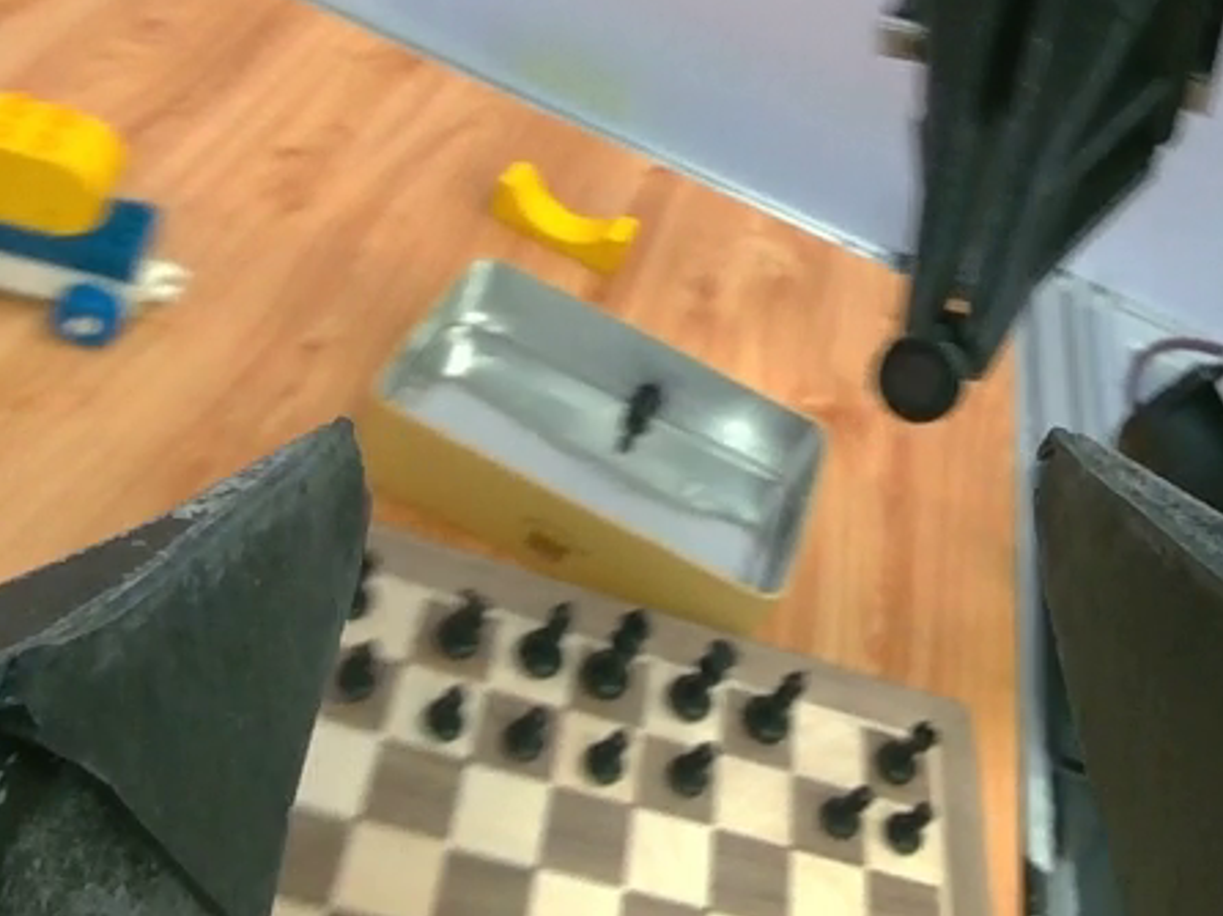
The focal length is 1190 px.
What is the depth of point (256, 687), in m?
0.11
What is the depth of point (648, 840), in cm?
41.5
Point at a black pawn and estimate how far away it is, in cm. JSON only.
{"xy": [898, 755], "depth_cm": 47.2}
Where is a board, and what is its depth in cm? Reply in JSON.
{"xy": [470, 857], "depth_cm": 38.8}
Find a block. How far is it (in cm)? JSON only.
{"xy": [26, 165], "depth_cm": 45.4}
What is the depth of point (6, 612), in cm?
8.6
